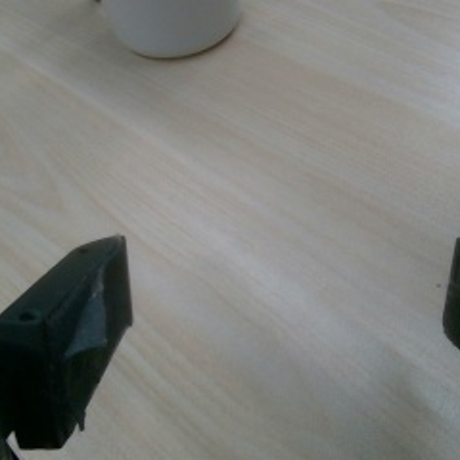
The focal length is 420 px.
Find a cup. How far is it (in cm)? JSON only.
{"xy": [163, 27], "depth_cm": 20.0}
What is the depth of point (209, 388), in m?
0.130
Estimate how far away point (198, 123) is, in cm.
19.2
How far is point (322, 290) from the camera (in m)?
0.143
